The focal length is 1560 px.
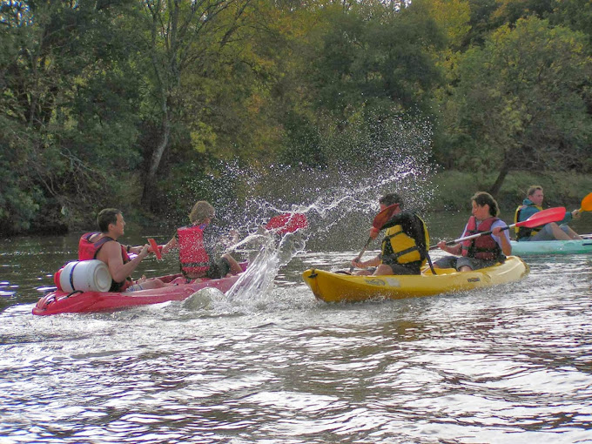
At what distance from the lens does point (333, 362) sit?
10.5 metres

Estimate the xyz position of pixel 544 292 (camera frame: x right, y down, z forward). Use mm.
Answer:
(2670, 753, 16766)

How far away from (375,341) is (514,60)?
55.2 m

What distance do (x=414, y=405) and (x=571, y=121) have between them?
57421 mm

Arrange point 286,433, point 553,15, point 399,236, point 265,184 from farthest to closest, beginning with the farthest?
point 553,15 > point 265,184 > point 399,236 > point 286,433

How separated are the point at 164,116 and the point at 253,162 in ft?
13.5

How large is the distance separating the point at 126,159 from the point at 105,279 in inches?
1318

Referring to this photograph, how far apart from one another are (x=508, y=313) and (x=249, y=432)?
256 inches

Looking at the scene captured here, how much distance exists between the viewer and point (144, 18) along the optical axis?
4694 cm

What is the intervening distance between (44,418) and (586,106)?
59.5 meters

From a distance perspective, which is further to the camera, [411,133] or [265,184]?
[411,133]

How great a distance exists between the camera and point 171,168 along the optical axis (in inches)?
2085

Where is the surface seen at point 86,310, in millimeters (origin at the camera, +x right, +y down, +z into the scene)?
(-1975, 833, 14719)

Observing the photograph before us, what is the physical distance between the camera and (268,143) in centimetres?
5397

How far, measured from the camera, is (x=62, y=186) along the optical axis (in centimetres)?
4356

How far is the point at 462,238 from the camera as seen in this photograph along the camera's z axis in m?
18.3

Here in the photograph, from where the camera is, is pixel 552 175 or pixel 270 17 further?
pixel 552 175

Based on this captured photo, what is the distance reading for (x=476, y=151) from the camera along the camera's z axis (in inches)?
2579

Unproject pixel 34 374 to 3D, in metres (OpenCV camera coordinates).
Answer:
(-1.72, 1.00, 10.26)

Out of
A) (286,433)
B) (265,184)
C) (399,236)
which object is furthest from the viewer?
(265,184)

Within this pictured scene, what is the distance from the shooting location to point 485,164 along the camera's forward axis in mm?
65562

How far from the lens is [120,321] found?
14.0m

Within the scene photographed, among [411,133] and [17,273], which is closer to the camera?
[17,273]
